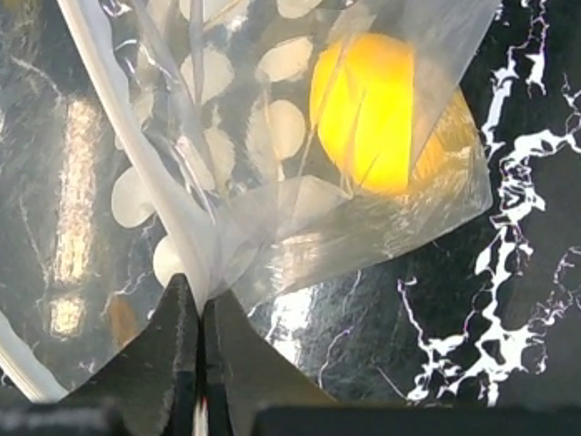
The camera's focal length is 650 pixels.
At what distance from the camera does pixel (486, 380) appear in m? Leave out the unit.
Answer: 0.395
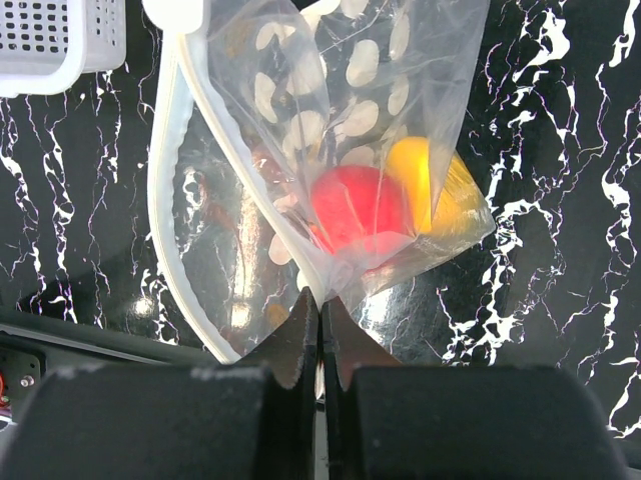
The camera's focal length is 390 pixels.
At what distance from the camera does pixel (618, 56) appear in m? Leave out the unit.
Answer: 0.312
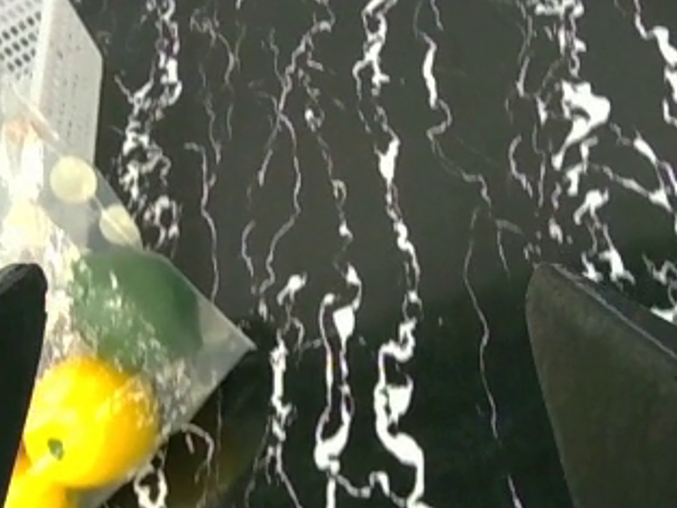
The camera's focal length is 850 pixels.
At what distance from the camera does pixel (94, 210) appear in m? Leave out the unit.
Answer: 0.506
